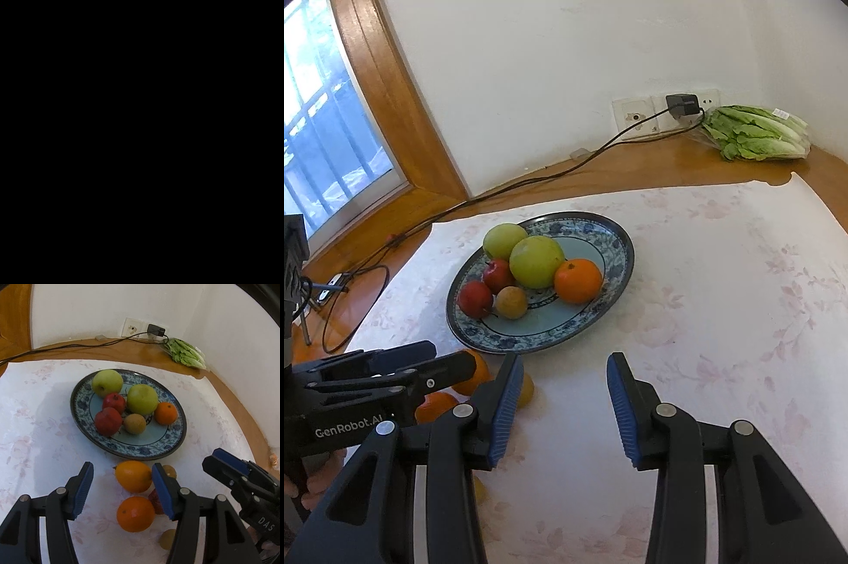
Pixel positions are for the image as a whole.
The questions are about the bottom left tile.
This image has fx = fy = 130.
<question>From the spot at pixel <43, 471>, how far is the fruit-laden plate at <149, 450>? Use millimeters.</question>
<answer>126 millimeters</answer>
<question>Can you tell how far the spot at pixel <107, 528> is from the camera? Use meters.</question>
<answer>0.098 meters</answer>
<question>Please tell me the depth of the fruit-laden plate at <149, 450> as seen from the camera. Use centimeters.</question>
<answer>16.1 centimeters</answer>
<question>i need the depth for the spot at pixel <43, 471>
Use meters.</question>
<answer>0.106 meters</answer>
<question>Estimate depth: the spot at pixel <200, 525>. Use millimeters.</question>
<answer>128 millimeters</answer>
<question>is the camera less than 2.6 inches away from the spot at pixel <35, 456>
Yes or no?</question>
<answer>no</answer>
